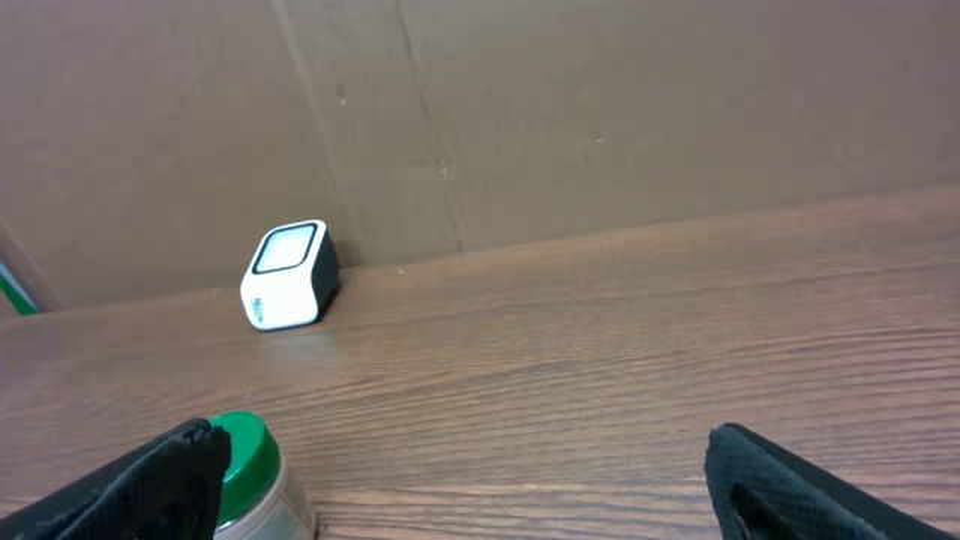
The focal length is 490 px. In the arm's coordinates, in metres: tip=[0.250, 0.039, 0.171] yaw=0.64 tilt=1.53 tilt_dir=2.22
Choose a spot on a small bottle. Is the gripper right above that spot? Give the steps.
Small bottle: pixel (264, 509)
Spot straight below the gripper: below the image
Offset right in the image ≈ -0.144 m
Offset up in the image ≈ 0.101 m
Image right, in the arm's axes = (cos(yaw), sin(yaw)) = (cos(0.64), sin(0.64)) = (0.802, 0.597)
Image up, in the arm's axes = (-sin(yaw), cos(yaw)) = (-0.597, 0.802)
Move = offset right · image right + offset up · image up = -0.144 · (0.802, 0.597) + 0.101 · (-0.597, 0.802) = (-0.176, -0.005) m
Goal = tip + move = (0.250, 0.039) + (-0.176, -0.005) = (0.074, 0.034) m
Length of the move = √((-0.176)² + (-0.005)²) = 0.176 m
Lined up (within 0.02 m)? 0.176 ≥ 0.02, so no
